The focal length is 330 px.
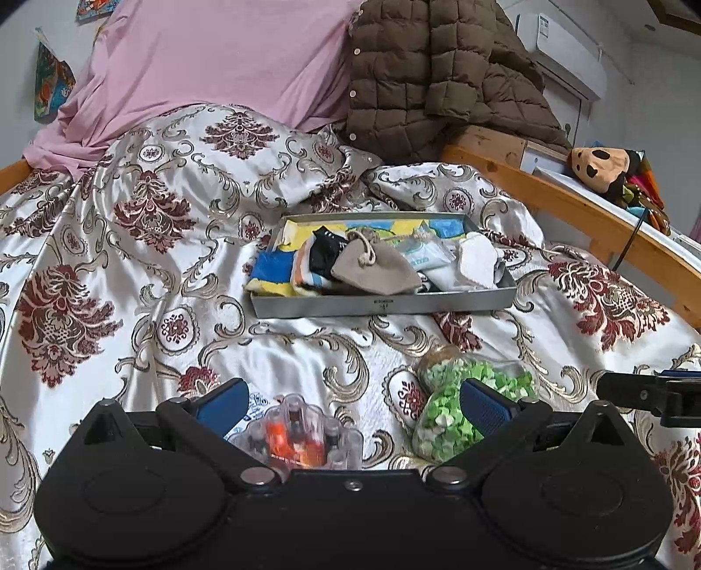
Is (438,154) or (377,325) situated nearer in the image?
(377,325)

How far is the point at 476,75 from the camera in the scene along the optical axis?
623 millimetres

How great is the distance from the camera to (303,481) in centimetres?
5.8

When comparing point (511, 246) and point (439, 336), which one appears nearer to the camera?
point (439, 336)

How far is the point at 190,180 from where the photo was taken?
538mm

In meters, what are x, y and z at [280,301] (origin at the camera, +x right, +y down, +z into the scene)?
(-0.093, 0.000, 0.408)

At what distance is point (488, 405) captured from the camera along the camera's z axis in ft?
0.362

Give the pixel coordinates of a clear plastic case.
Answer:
(302, 434)

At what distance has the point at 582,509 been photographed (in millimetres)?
40

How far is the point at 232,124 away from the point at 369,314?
580mm

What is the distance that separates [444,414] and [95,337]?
384mm

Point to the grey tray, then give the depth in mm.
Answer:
(380, 303), 416 mm

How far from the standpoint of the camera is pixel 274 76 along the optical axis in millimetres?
872

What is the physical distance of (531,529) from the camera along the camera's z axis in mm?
39

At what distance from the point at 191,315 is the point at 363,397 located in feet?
0.782

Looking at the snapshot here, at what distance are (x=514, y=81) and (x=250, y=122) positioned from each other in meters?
0.742

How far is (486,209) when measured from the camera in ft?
2.004

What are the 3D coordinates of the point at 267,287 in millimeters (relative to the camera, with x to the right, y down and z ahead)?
(-113, -18, 421)

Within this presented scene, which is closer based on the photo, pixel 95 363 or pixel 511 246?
pixel 95 363
